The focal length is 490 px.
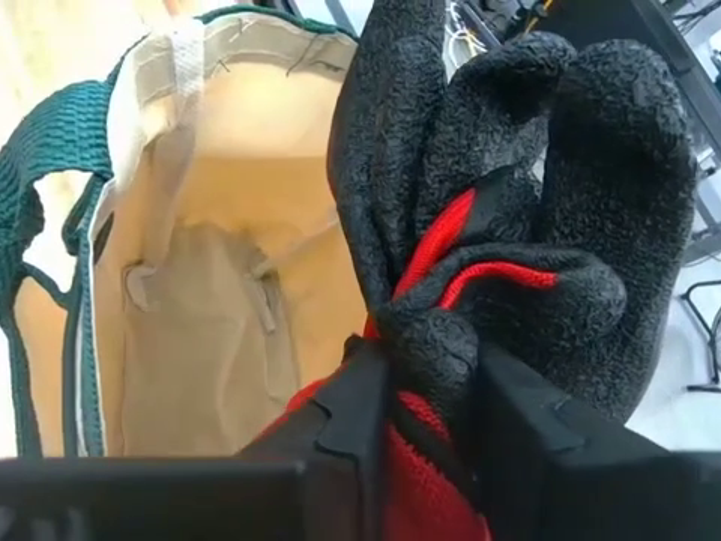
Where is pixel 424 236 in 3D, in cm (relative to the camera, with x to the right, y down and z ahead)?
(1.3, -0.7, 10.1)

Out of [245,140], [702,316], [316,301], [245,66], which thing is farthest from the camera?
[702,316]

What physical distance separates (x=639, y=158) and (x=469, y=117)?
0.034 meters

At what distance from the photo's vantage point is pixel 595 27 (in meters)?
1.876

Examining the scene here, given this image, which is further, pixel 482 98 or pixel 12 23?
pixel 12 23

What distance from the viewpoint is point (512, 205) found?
0.332 feet

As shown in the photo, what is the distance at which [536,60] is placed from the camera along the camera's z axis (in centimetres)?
9.7

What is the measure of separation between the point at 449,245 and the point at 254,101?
10.2 cm

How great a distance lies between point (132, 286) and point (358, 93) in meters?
0.164

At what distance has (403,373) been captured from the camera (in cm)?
8.9

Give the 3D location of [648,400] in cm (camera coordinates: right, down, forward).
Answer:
(112.7, 50.8, 184.3)

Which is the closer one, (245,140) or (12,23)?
(245,140)

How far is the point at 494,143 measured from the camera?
103mm

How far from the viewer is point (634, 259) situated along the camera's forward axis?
0.097m

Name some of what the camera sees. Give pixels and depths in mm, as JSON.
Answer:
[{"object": "black gloves", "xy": [535, 181], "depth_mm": 105}, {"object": "open gardening bag", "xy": [206, 302], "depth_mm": 240}]

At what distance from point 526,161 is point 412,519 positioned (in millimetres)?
77

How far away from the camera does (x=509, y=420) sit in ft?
0.248

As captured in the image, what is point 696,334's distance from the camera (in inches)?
88.04
